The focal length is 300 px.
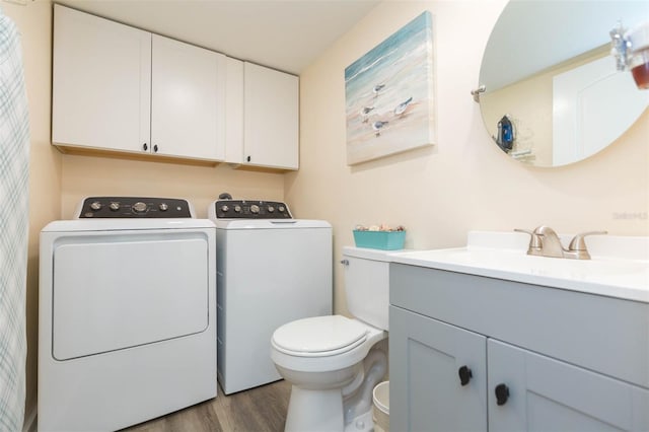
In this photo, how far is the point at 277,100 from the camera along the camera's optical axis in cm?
253

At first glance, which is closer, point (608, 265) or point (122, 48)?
point (608, 265)

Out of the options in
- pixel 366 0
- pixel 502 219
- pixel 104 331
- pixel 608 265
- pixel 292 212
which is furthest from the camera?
pixel 292 212

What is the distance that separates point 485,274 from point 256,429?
1390 mm

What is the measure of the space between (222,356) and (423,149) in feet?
5.44

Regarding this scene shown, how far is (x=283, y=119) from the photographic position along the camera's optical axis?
2559 mm

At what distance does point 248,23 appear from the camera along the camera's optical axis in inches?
77.0

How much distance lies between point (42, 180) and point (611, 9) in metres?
2.51

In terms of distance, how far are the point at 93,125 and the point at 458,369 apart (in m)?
2.27

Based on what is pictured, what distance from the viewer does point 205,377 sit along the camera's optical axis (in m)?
1.72

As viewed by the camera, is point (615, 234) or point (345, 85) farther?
point (345, 85)

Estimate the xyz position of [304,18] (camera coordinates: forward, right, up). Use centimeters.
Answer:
(192, -12, 124)

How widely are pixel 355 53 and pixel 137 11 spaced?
1.35 metres

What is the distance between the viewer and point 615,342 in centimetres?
58

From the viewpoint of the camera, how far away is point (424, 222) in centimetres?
154

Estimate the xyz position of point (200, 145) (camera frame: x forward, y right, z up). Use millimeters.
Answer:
(2199, -898, 509)

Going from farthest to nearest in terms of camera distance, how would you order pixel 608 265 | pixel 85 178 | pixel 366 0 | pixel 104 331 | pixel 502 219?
pixel 85 178 > pixel 366 0 > pixel 104 331 > pixel 502 219 > pixel 608 265

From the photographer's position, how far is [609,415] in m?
0.59

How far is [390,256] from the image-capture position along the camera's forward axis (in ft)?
3.51

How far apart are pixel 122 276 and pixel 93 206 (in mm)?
556

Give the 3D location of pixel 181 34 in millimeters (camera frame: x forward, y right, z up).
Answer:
(2074, -978, 1234)

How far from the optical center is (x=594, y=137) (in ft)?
3.21

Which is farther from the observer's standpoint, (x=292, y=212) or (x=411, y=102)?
(x=292, y=212)
